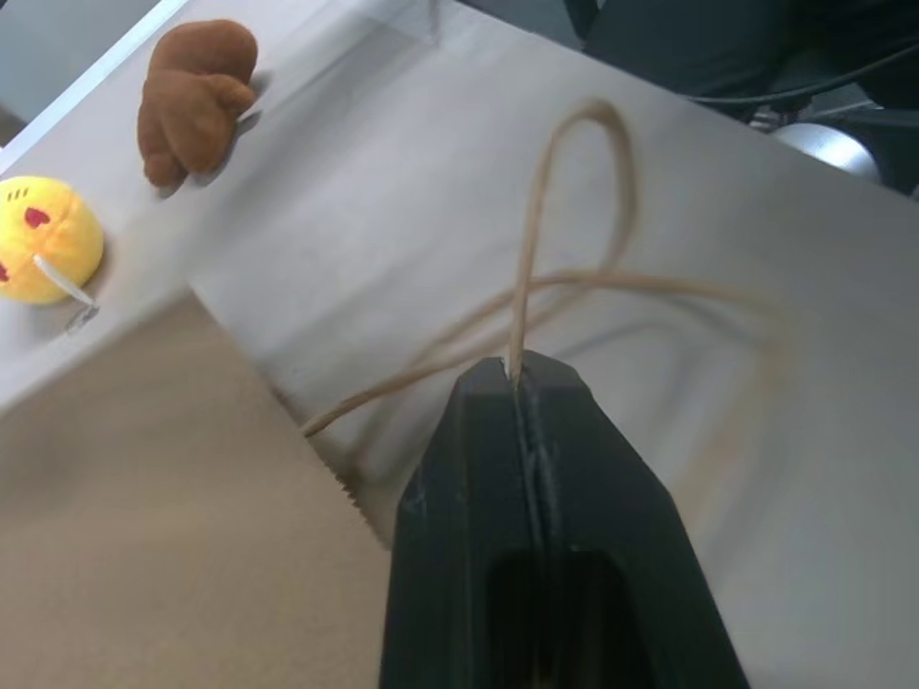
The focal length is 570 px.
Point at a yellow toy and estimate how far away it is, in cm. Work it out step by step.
Position in the image: (43, 237)
Opposite edges: (52, 178), (52, 303)
Span in the image = 303 - 178 = 125 px
Physical span ≈ 6.6 cm
Depth = focal length · physical span / span in the image = 570 · 6.6 / 125 = 30.1 cm
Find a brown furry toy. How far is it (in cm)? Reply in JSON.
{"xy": [194, 94], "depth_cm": 30.3}
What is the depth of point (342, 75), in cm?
28.8
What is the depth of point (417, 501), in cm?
6.7
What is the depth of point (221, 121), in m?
0.305
